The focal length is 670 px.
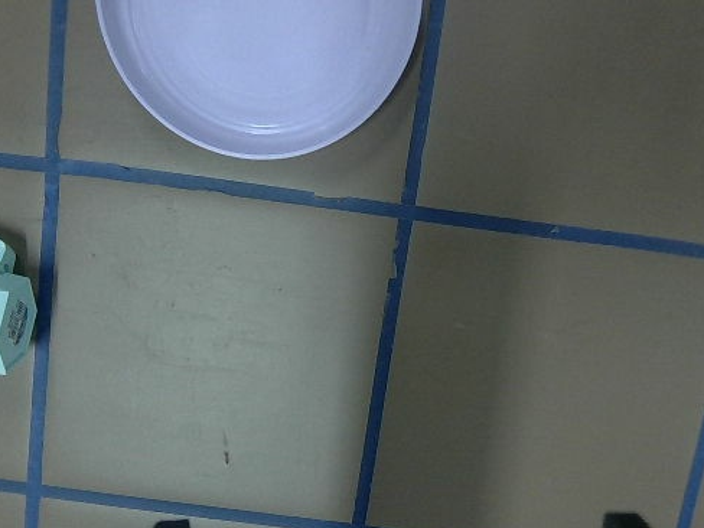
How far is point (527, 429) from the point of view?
484 millimetres

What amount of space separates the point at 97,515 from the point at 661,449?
1.376 feet

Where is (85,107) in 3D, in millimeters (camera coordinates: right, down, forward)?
(-177, -104, 446)

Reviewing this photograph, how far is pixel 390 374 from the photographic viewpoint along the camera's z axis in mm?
476

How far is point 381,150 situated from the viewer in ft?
1.485

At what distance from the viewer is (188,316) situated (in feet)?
1.535

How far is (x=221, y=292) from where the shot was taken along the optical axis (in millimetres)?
466

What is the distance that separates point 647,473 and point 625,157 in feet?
0.758

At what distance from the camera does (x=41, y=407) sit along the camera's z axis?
18.72 inches

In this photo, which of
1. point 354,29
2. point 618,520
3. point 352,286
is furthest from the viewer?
point 352,286

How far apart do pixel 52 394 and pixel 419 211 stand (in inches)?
11.49

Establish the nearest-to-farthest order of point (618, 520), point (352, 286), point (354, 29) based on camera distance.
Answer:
point (618, 520) < point (354, 29) < point (352, 286)

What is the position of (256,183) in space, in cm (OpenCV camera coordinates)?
(-6.5, -5.4, 45.5)

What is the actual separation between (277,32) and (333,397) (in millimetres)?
251

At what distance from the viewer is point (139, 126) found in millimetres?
448

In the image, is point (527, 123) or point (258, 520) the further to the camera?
point (258, 520)

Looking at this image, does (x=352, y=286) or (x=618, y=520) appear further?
(x=352, y=286)

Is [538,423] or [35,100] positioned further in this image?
[538,423]

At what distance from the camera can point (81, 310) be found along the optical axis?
466mm

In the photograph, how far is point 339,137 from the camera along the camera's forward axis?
16.79 inches

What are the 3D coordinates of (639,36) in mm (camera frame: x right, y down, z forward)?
(187, -148, 445)

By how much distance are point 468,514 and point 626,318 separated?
0.184 metres

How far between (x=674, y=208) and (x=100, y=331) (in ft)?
1.335
